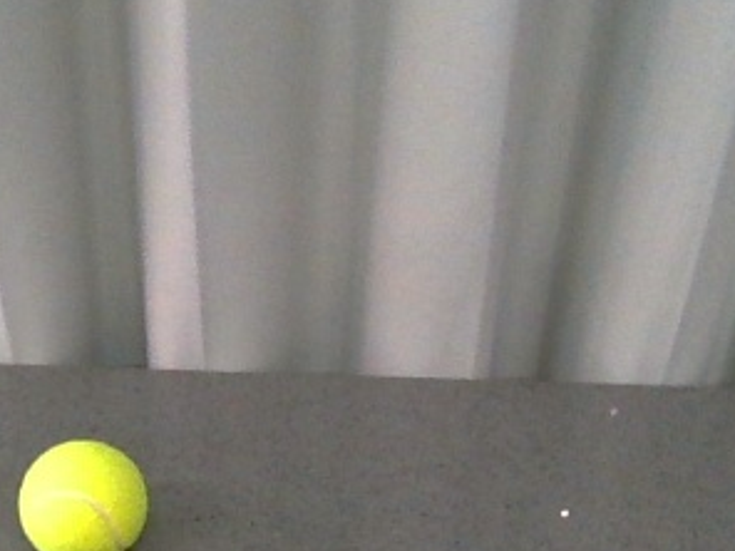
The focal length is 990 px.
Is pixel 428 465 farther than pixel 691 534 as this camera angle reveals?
Yes

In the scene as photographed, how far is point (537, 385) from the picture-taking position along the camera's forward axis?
738 millimetres

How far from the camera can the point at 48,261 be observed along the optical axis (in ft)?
2.283

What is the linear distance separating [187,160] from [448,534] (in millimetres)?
291

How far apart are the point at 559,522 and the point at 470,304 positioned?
197 mm

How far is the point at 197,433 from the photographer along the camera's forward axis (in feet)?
2.110

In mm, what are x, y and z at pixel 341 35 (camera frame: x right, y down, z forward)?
(-18, -153, 661)

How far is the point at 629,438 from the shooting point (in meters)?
0.680

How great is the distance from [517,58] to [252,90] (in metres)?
0.169

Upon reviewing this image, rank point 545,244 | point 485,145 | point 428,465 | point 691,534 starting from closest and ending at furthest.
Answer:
1. point 691,534
2. point 428,465
3. point 485,145
4. point 545,244

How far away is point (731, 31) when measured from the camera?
2.147 ft

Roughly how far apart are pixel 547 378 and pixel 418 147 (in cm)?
22.7

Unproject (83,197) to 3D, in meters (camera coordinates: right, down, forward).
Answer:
(-0.202, -0.055, 0.698)

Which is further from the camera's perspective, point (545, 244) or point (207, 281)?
point (545, 244)

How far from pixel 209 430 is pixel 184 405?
36 millimetres

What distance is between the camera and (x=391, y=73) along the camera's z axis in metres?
0.663

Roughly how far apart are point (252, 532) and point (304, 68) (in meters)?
0.303

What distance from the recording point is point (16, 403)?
659 millimetres

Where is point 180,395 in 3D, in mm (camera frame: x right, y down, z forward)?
(-133, 85, 687)

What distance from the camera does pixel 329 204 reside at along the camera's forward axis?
71.2cm

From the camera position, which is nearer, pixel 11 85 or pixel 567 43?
pixel 11 85

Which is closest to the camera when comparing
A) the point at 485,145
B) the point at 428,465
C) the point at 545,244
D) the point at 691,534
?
the point at 691,534

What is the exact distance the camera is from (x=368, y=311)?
74.2 centimetres
